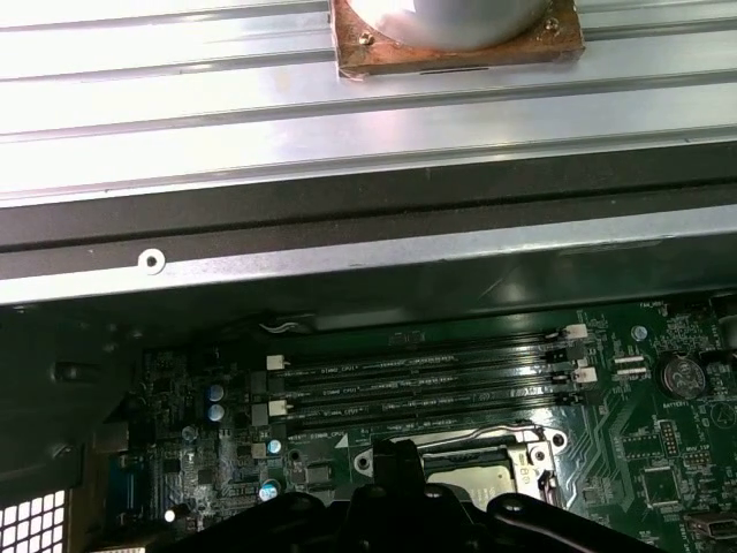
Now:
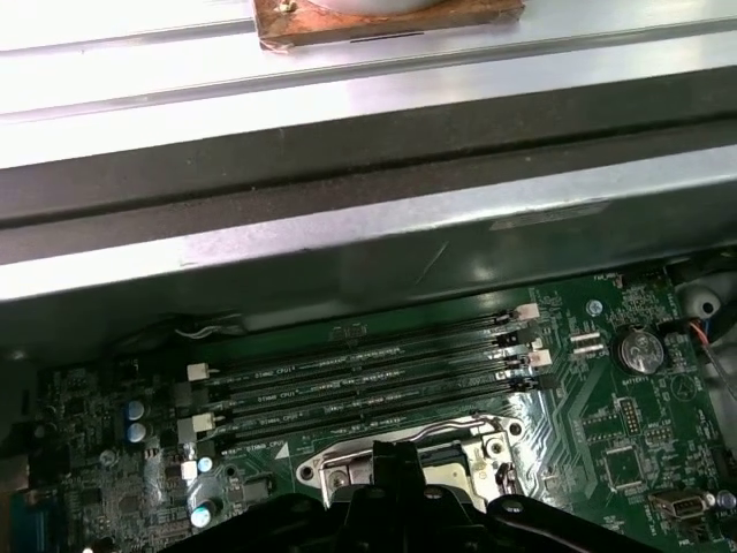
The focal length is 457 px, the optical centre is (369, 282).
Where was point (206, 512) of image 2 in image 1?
[273, 489]
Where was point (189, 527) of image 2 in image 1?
[255, 501]
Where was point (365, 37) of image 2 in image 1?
[434, 70]
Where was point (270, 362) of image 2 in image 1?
[336, 360]
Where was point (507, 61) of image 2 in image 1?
[565, 97]
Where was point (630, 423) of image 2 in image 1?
[669, 444]
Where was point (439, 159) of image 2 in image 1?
[544, 198]
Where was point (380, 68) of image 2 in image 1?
[447, 99]
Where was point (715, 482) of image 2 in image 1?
out of view
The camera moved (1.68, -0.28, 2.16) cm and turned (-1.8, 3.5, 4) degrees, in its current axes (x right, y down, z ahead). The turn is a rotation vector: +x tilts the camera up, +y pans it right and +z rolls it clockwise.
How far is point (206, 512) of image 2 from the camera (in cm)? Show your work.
Match in image 1: (273, 489)
Lens distortion: small
Corrected for the turn = (273, 489) rotated by (1.8, -3.5, -4) degrees = (259, 482)
Disparity in x = 259 − 206 = 53 px
Pixels from centre = 259 − 369 = -110 px
Depth = (focal length × move right − pixels from centre × move ahead) ÷ disparity = (457 × 1.68 − (-110) × 2.16) ÷ 53 = (767.76 − (-237.6)) ÷ 53 = 1005.36 ÷ 53 = 19.0 cm
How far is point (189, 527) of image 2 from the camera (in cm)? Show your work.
Match in image 1: (255, 501)
Lens distortion: small
Corrected for the turn = (255, 501) rotated by (1.8, -3.5, -4) degrees = (242, 495)
Disparity in x = 242 − 189 = 53 px
Pixels from centre = 242 − 369 = -127 px
Depth = (focal length × move right − pixels from centre × move ahead) ÷ disparity = (457 × 1.68 − (-127) × 2.16) ÷ 53 = (767.76 − (-274.32)) ÷ 53 = 1042.08 ÷ 53 = 19.7 cm
